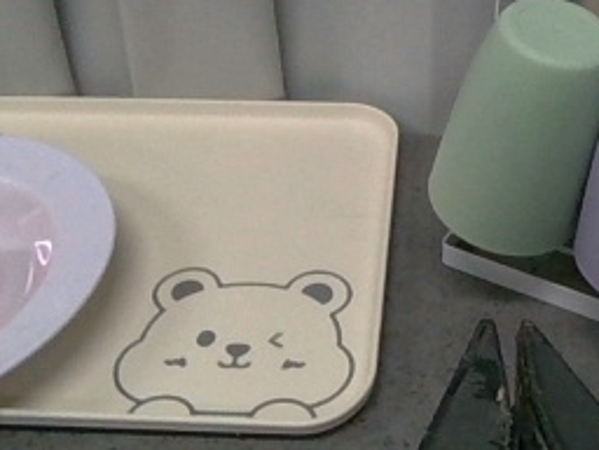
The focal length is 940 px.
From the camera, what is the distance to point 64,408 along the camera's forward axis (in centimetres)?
45.8

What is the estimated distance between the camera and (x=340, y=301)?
1.638 feet

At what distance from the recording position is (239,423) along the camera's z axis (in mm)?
428

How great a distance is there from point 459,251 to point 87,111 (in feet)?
0.968

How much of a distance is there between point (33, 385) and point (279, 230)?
0.157 metres

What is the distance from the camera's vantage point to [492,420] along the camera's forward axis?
8.3 cm

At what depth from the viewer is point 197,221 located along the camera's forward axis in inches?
22.26

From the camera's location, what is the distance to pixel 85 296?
0.469 m

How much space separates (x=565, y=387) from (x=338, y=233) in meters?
0.457

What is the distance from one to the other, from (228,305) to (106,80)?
0.762 ft

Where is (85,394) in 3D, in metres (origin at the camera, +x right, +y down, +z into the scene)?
(-0.100, 0.079, 0.464)

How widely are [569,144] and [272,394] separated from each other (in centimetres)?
18.2

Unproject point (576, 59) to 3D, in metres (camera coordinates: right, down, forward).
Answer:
(0.117, -0.070, 0.380)

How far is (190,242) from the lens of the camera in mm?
550

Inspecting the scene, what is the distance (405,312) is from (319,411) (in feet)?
0.261

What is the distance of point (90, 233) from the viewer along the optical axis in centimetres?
51.0

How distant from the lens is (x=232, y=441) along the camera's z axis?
1.437 ft

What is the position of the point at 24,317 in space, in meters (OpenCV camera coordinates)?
(-0.128, 0.043, 0.463)
